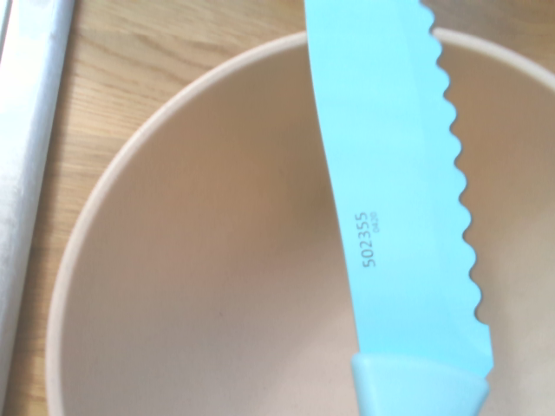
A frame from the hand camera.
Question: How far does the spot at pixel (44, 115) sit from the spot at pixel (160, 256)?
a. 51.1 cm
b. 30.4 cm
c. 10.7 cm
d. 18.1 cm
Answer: c

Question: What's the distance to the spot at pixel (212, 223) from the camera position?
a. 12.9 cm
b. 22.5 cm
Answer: b

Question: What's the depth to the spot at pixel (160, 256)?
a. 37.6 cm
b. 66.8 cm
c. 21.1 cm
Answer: c

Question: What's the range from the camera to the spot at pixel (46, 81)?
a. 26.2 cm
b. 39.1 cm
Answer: a

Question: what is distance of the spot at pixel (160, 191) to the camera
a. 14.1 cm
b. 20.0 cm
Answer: b

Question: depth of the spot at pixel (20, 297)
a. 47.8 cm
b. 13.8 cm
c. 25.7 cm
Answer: c

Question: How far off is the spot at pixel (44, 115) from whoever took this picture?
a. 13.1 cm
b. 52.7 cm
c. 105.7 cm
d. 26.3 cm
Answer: d

